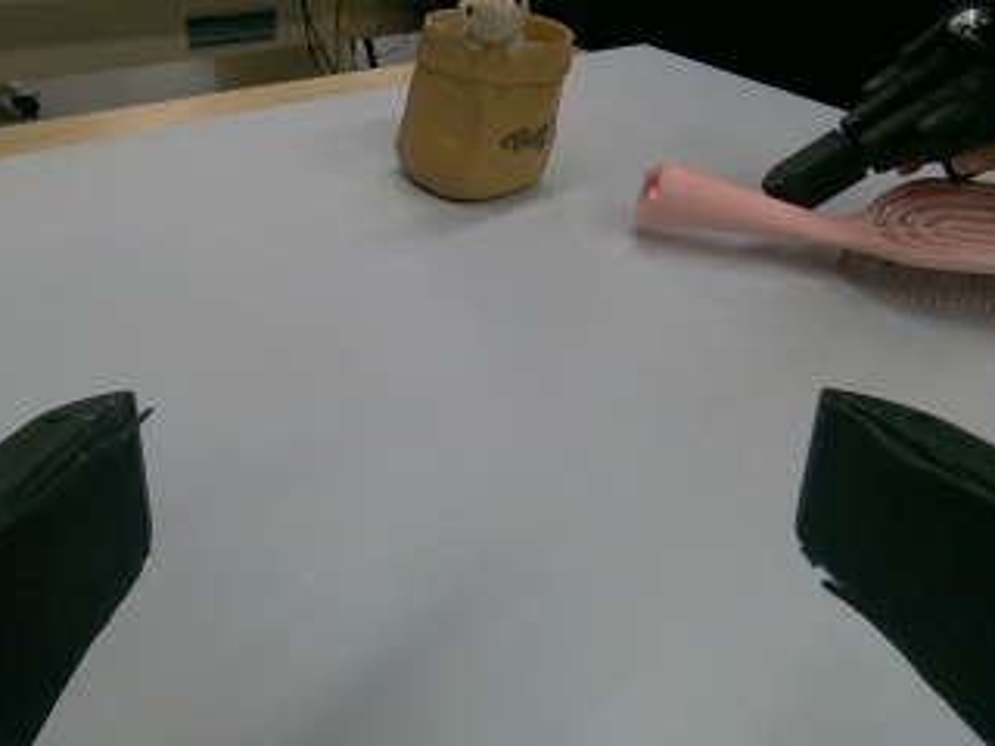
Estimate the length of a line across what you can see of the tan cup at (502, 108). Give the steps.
Actual span ≈ 7.3 cm
Edges: (410, 89), (553, 119)
Span in the image = sqrt((553 - 410)^2 + (119 - 89)^2) = 146 px
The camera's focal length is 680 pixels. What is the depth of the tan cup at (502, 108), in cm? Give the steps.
Distance from the camera = focal length * actual span / span in the image = 680 * 7.3 / 146 = 34.0 cm
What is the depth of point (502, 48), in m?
0.302
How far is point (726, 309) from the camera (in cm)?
29.6
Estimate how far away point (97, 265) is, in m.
0.275
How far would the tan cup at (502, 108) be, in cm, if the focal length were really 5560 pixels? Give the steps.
Distance from the camera = focal length * actual span / span in the image = 5560 * 7.3 / 146 = 278.0 cm
